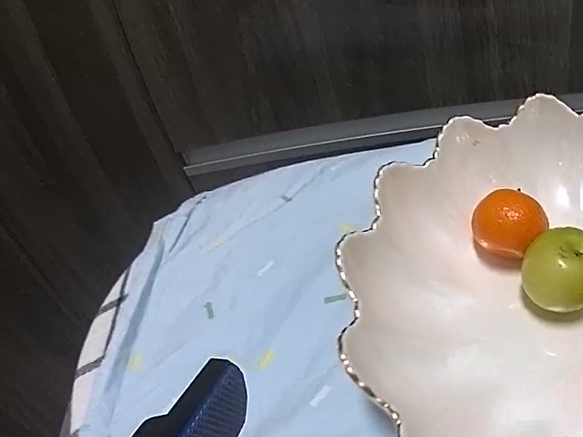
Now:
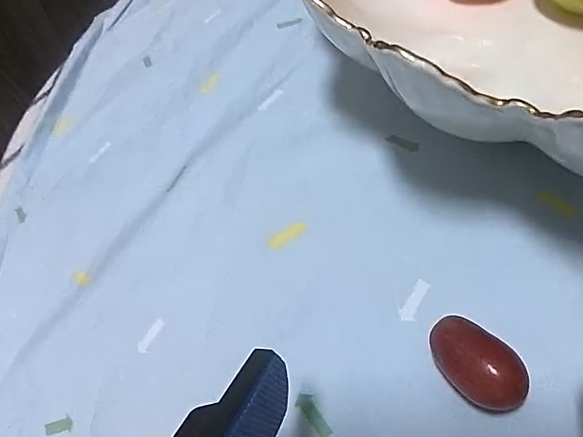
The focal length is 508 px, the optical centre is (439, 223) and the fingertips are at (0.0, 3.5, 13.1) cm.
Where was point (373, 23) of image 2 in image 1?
[398, 343]
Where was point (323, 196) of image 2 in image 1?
out of view
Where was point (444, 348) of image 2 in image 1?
out of view
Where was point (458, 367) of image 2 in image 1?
out of view
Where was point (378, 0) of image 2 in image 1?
[406, 307]
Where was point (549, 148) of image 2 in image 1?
out of view
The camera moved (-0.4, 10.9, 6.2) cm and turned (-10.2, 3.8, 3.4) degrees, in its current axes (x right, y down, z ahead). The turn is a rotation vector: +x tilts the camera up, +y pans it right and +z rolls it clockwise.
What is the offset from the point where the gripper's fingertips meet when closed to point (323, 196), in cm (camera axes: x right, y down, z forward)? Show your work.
Same point in image 1: out of view, so can't triangulate
Depth: about 19.0 cm
Right of the camera = (x - centre x) * depth / focal length = (323 - 439) * 19.0 / 508 = -4.3 cm
Down from the camera = (y - centre y) * depth / focal length = (196 - 223) * 19.0 / 508 = -1.0 cm
From the fingertips = (right, down, depth) - fingertips = (-4.3, -1.0, 19.0) - (0.0, 3.5, 13.1) = (-4.3, -4.5, 5.9) cm
If I closed now, would that point be between the fingertips? no
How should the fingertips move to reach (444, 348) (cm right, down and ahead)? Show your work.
Same point in image 1: out of view, so can't triangulate
Depth: about 14.4 cm
Right of the camera = (x - centre x) * depth / focal length = (444 - 439) * 14.4 / 508 = 0.1 cm
Down from the camera = (y - centre y) * depth / focal length = (348 - 223) * 14.4 / 508 = 3.5 cm
From the fingertips = (right, down, depth) - fingertips = (0.1, 3.5, 14.4) - (0.0, 3.5, 13.1) = (0.1, 0.0, 1.3) cm
If I closed now, would that point be between the fingertips? maybe
